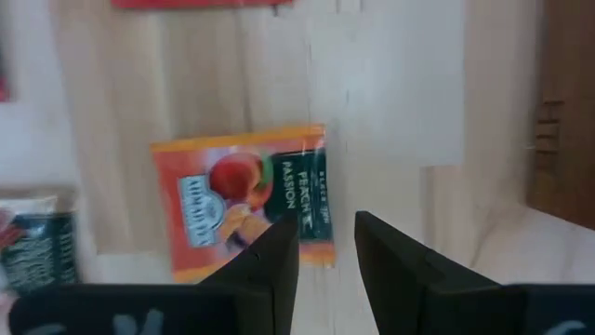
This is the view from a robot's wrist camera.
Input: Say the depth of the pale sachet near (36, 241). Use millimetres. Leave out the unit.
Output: 134
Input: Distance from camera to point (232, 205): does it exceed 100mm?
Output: Yes
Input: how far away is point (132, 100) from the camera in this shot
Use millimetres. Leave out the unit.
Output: 130
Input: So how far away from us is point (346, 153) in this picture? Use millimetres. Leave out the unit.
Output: 137
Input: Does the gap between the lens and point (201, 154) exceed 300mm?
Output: No
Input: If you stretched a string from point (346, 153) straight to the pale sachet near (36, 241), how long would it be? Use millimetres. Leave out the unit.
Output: 145
